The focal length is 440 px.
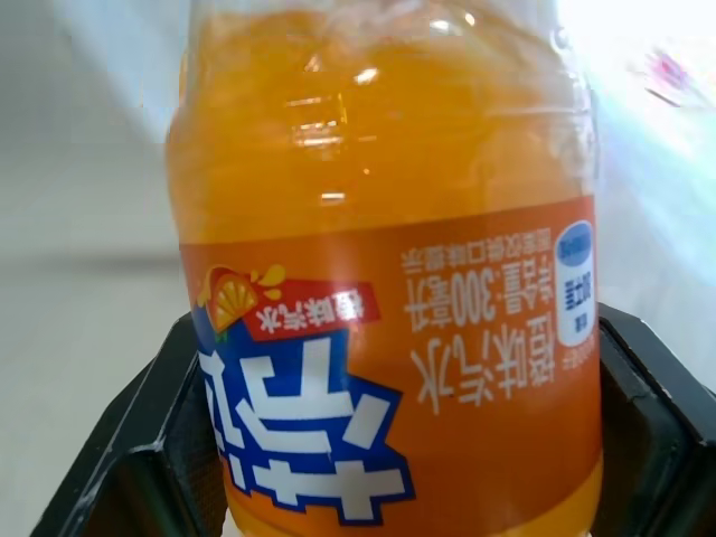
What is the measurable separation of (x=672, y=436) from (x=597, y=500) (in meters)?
0.016

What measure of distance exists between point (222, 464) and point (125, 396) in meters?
0.017

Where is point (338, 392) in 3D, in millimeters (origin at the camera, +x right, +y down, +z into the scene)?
(-2, 16, 56)

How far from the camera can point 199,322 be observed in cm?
6.1

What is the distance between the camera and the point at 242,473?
61 millimetres

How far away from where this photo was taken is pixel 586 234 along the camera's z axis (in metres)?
0.061

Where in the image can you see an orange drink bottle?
[392,281]

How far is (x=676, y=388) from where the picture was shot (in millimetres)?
61

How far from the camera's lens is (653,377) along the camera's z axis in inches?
2.45

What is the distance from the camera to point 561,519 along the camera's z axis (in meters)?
0.060

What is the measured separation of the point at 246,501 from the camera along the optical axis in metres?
0.062

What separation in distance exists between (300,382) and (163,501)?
0.027 metres

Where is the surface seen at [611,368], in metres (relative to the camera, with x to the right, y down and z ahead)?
(0.038, 0.015, 0.065)

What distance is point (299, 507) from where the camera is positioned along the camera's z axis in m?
0.058
